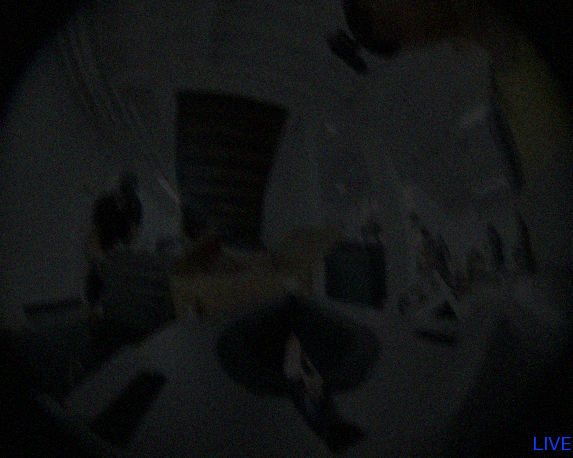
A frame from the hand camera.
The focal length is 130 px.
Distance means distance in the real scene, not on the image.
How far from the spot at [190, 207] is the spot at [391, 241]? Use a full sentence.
Going straight from the spot at [391, 241] to the spot at [190, 207] covers 261 centimetres.

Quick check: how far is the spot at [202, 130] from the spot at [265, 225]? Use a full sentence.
The distance from the spot at [202, 130] to the spot at [265, 225] is 164 centimetres.

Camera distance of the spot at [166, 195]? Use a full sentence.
The camera sees the spot at [166, 195] at a depth of 270 centimetres.

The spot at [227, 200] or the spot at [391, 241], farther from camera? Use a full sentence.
When the spot at [227, 200] and the spot at [391, 241] are compared by camera distance, the farther is the spot at [227, 200].

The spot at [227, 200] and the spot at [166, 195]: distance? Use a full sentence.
The distance of the spot at [227, 200] from the spot at [166, 195] is about 231 centimetres.

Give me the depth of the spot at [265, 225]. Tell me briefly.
The spot at [265, 225] is at a depth of 228 centimetres.

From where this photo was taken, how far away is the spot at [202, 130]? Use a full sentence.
The range from the camera to the spot at [202, 130] is 119 centimetres.

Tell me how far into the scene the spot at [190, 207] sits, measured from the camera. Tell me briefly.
The camera depth at the spot at [190, 207] is 180 centimetres.

